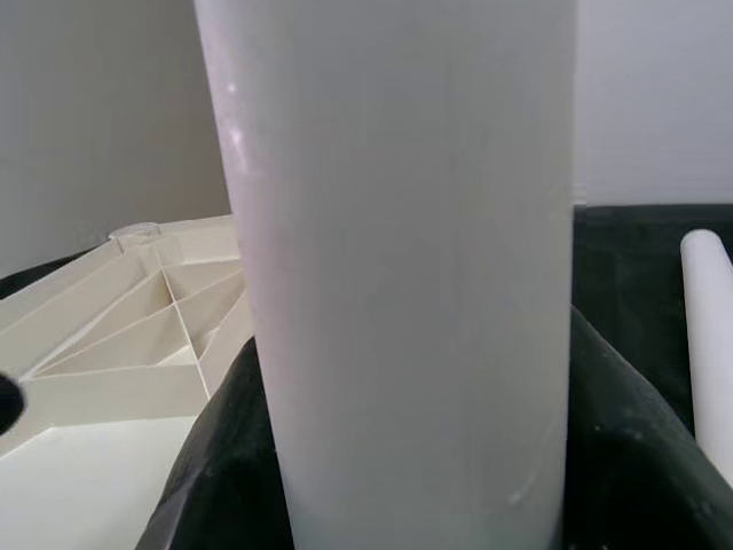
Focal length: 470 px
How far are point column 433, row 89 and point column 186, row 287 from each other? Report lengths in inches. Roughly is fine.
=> 14 inches
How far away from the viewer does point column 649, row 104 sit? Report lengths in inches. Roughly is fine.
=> 18 inches
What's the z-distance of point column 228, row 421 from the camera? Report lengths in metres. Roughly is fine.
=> 0.06 metres
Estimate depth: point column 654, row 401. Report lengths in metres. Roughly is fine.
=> 0.06 metres
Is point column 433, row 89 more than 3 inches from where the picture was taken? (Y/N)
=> N
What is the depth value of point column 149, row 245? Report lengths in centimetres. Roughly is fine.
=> 44 centimetres
